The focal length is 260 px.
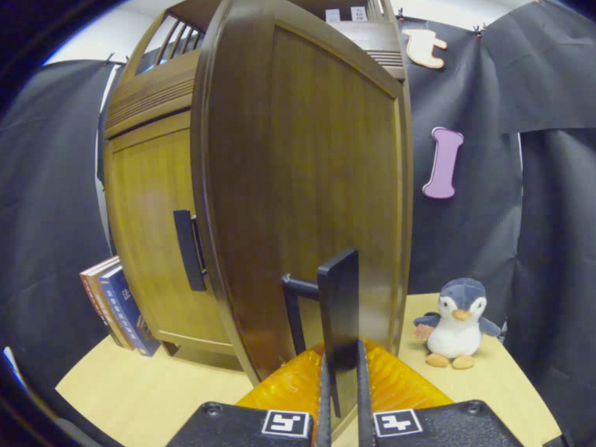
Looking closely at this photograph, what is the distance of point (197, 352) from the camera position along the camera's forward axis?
54.7 centimetres

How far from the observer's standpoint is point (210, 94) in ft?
0.315

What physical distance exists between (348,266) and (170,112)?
1.327 feet

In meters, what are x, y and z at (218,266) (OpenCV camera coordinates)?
(-0.038, 0.022, 0.111)

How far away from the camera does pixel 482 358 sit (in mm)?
357

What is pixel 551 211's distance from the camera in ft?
1.537

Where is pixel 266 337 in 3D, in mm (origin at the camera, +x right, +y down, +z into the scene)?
(-22, 77, 135)

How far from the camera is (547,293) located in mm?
456

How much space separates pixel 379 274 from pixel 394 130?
0.690 feet

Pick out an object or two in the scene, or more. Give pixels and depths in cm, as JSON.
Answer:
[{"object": "plush penguin", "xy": [458, 323], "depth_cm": 37.2}]

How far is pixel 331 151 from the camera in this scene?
0.179 meters

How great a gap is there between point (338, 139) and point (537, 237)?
867mm

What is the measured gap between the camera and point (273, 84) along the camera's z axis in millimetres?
125

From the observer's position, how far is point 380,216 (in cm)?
26.5

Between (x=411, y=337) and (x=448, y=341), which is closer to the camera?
(x=448, y=341)

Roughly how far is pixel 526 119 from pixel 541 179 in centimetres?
25.4

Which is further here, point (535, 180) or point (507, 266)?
point (507, 266)
